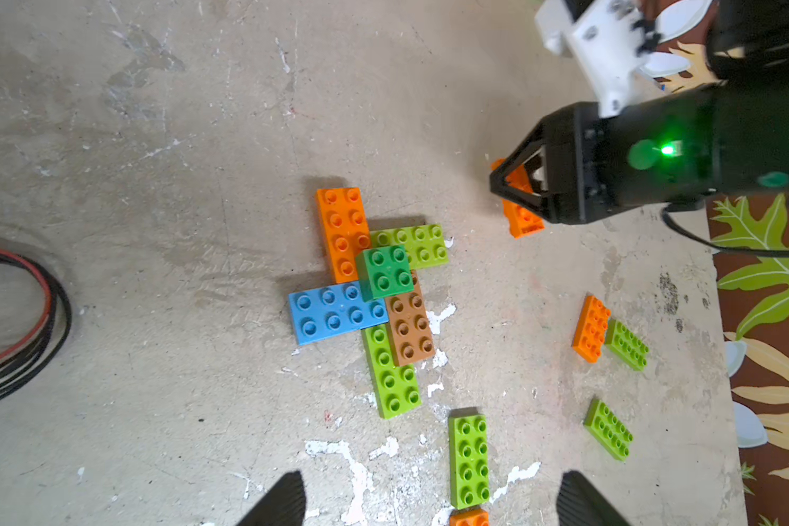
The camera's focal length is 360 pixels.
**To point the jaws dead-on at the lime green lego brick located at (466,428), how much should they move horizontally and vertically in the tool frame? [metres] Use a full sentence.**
Aligning the claw with the lime green lego brick located at (466,428) in the end effector's frame takes 0.025 m to the right and 0.134 m down.

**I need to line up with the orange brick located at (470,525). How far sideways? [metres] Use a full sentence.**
To line the gripper up with the orange brick located at (470,525), it needs to move 0.026 m to the right.

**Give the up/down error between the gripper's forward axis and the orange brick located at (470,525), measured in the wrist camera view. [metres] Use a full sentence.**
In the end effector frame, the vertical misalignment between the approach axis and the orange brick located at (470,525) is 0.187 m down.

